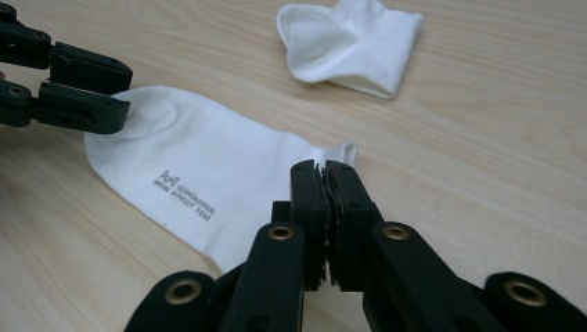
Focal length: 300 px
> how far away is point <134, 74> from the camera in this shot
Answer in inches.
9.1 in
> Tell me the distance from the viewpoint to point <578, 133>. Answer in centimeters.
16.3 cm
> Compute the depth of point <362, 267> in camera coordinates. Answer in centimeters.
7.6 cm
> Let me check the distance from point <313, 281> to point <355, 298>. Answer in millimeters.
59 mm
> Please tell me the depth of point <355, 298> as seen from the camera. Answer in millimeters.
128 mm
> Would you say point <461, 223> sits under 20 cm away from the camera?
yep
